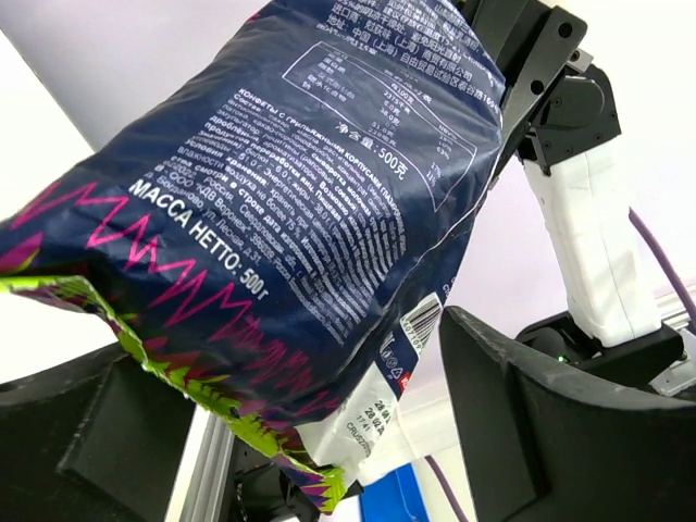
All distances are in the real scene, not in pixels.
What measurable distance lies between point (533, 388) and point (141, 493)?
0.090m

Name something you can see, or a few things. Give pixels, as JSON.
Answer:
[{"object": "bag", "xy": [306, 218]}]

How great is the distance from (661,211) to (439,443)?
521 mm

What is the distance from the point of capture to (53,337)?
1.133 feet

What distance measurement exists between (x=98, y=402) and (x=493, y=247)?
648 mm

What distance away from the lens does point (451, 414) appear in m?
0.418

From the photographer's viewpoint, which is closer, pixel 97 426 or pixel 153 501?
pixel 97 426

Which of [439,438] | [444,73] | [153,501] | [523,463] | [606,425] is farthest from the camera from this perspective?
[439,438]

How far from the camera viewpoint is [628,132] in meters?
0.575

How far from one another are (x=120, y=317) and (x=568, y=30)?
24.6cm

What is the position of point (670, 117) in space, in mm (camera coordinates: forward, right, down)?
(575, 451, -201)

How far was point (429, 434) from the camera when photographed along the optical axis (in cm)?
42.0

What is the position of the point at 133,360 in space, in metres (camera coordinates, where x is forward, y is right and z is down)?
(0.092, -0.045, 0.021)

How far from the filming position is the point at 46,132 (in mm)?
443

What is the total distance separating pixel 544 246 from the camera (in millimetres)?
673

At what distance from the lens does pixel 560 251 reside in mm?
368

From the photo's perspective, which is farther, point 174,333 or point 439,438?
point 439,438

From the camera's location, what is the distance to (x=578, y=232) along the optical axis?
0.343 meters
